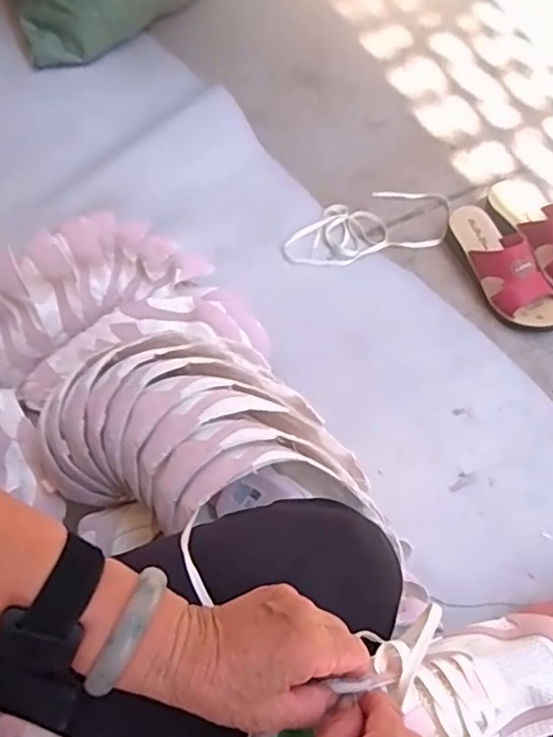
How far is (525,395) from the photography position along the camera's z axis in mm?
828

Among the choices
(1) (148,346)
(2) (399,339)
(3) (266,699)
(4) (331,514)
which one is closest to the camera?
(3) (266,699)

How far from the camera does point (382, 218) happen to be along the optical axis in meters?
1.016

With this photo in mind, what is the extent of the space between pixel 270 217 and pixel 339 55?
33.5 cm

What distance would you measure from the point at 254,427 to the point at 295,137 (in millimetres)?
695

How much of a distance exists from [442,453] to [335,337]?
0.717ft

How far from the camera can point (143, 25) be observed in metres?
1.220

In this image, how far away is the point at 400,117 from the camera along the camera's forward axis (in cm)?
111.6

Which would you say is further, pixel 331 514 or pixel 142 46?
pixel 142 46

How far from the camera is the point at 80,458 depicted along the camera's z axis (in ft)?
2.031

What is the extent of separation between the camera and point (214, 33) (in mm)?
1213

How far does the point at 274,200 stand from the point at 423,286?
267mm

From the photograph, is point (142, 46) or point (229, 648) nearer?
point (229, 648)

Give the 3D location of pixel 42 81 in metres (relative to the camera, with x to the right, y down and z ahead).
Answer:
(-0.383, -0.459, 1.205)

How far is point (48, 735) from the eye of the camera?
32.6 cm

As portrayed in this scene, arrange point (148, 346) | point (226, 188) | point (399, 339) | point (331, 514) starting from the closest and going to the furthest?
point (331, 514) → point (148, 346) → point (399, 339) → point (226, 188)

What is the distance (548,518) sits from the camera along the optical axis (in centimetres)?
74.5

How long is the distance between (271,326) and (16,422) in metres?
0.351

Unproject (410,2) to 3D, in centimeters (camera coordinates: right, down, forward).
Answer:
(24.1, -62.0, 123.5)

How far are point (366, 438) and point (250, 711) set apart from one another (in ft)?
1.807

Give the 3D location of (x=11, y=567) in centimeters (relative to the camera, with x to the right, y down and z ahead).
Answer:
(-11.4, 8.8, 27.4)

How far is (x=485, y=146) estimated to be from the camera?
1.082 m

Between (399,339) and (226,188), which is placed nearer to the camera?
(399,339)
